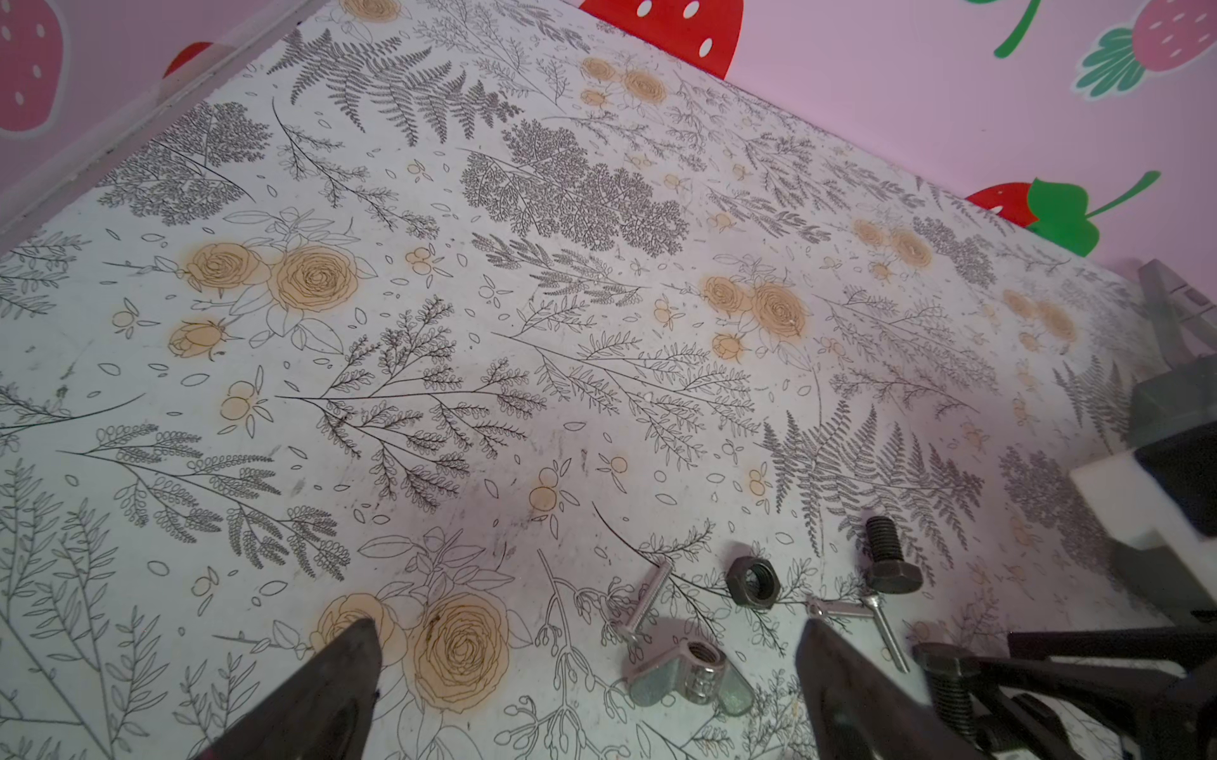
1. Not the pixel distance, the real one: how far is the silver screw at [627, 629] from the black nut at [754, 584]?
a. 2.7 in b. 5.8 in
a
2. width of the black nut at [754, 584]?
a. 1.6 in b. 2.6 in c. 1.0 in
c
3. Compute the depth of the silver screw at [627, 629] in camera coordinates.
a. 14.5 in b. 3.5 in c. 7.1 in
c
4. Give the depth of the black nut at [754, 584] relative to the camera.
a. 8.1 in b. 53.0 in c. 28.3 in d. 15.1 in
a
